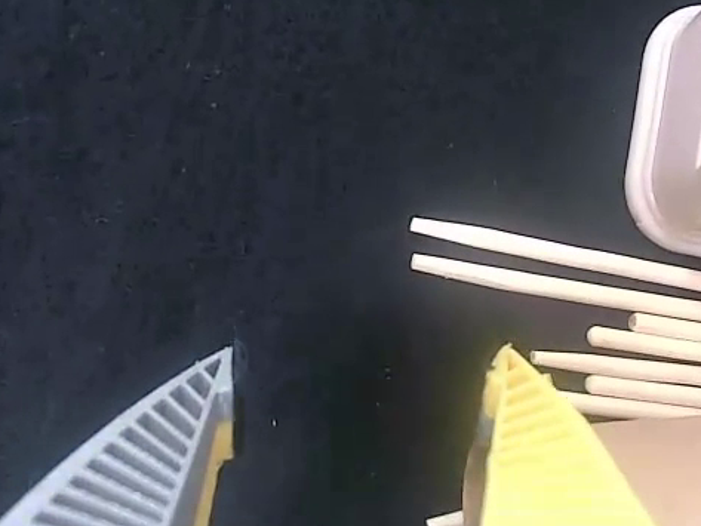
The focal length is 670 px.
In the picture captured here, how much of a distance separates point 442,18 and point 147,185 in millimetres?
97

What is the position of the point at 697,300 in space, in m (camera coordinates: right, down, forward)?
(0.098, 0.010, 0.197)

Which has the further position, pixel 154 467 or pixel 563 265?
pixel 563 265

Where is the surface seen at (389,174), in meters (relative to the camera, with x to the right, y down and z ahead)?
(0.010, -0.024, 0.185)

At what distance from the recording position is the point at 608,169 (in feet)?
0.646

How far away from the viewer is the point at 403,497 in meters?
0.177

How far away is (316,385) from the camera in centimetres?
17.4

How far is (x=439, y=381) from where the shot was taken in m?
0.180

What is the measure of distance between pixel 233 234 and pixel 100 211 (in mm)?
35

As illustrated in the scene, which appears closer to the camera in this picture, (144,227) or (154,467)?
(154,467)

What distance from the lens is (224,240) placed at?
0.174 metres

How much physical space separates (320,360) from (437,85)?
0.278 feet

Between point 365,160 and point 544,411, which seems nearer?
point 544,411

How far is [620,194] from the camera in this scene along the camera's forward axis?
0.196 m

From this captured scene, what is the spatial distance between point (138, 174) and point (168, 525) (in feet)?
0.363

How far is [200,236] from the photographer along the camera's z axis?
17.4 cm

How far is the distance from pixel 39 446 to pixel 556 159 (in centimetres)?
15.7

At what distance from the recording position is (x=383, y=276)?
0.180 metres

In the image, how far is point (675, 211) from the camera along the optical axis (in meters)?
0.187

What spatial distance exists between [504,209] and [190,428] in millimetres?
117

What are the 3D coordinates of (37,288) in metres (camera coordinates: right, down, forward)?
(-0.078, 0.006, 0.165)
